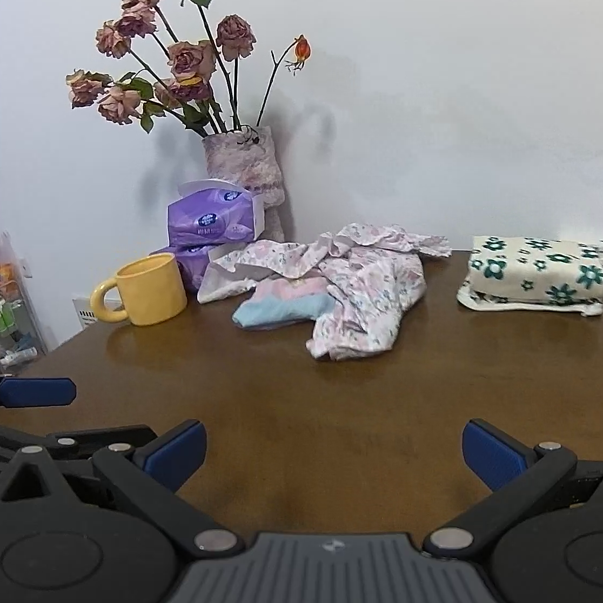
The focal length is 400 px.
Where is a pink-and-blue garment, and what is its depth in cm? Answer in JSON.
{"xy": [282, 301], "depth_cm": 46.3}
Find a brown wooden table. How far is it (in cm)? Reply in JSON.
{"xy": [551, 390], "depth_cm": 29.8}
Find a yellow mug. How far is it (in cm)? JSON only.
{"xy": [146, 290], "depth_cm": 50.5}
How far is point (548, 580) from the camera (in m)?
0.042
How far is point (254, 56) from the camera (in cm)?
62.8
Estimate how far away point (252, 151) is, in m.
0.617
